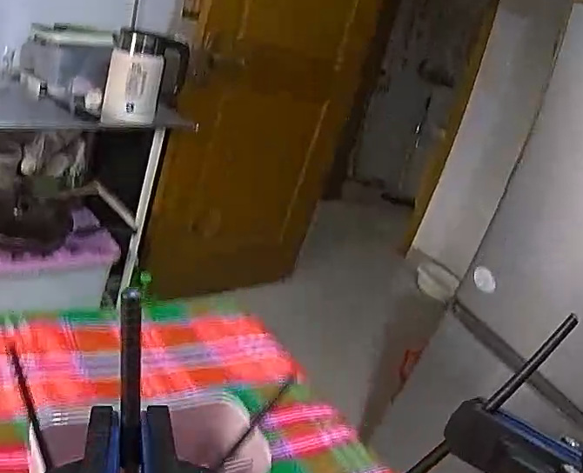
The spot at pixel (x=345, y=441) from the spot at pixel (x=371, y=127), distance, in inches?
About 137.2 inches.

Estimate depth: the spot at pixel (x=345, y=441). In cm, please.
About 56.3 centimetres.

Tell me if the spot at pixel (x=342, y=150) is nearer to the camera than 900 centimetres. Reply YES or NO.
YES.

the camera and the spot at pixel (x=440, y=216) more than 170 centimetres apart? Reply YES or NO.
YES.

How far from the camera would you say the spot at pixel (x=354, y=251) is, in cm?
About 307.7 centimetres.

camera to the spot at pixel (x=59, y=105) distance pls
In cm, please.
About 132.8 centimetres.

